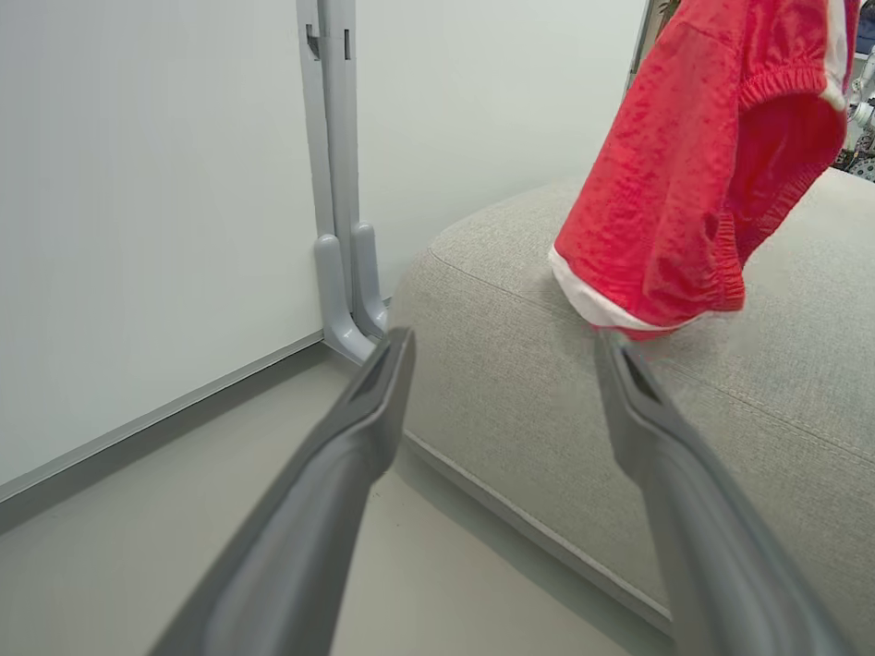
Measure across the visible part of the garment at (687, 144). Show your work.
Actual size ≈ 13.0 cm
Edges: (618, 111), (801, 198)
Apparent size = √((801 - 618)² + (198 - 111)²) = 203 px
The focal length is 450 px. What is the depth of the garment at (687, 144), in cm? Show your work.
Depth = focal length · actual size / apparent size = 450 · 13.0 / 203 = 28.8 cm
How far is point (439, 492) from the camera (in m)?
0.599
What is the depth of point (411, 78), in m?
0.689
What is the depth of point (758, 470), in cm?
31.5
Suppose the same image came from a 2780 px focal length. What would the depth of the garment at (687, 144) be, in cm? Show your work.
Depth = focal length · actual size / apparent size = 2780 · 13.0 / 203 = 178.0 cm
